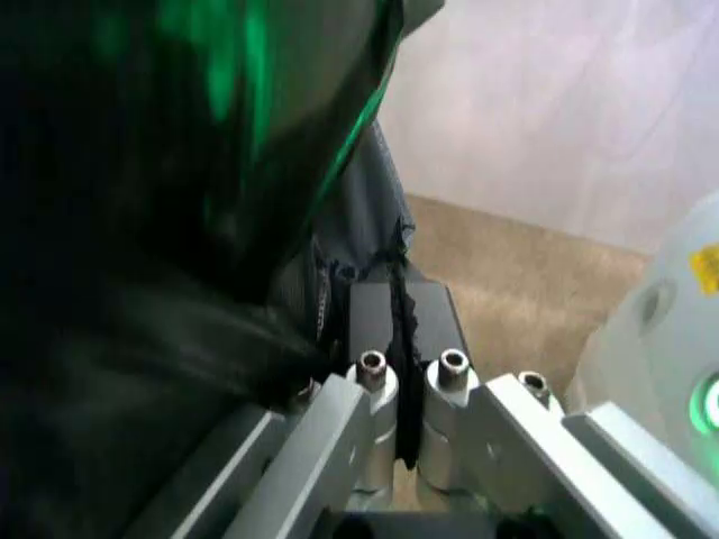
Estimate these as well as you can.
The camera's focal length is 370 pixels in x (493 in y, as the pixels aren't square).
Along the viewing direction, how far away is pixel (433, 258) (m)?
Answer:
0.570
